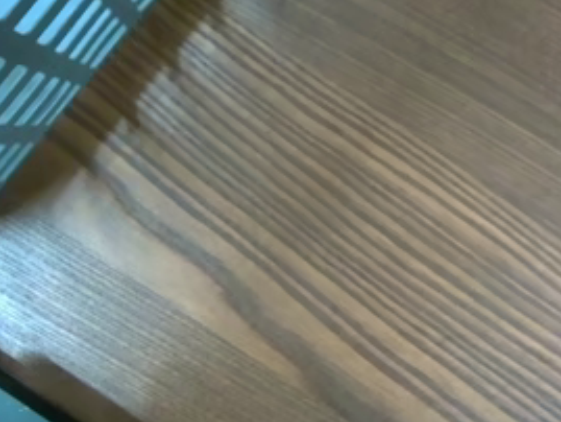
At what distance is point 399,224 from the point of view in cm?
37.5

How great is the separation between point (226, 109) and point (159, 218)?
7.1 centimetres

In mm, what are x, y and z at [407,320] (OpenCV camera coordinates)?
(70, 60, 377)

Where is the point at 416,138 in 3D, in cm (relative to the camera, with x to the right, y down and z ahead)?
(7.5, -4.0, 37.3)

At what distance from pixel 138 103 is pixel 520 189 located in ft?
0.711

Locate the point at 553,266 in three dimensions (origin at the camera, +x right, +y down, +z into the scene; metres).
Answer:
(0.150, 0.030, 0.375)

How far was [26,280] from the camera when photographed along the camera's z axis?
38.0 centimetres

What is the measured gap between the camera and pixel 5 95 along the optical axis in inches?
9.42

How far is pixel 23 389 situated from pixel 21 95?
0.624ft

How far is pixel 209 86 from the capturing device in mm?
374

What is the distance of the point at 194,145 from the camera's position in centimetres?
37.6

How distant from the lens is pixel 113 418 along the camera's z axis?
15.06 inches

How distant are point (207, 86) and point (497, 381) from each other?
0.747 ft

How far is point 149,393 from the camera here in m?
0.381

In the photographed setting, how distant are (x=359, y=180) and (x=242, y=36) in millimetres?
103

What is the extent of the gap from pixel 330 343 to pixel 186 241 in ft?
0.320

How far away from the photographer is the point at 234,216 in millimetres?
377

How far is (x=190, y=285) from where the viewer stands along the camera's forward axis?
0.378m
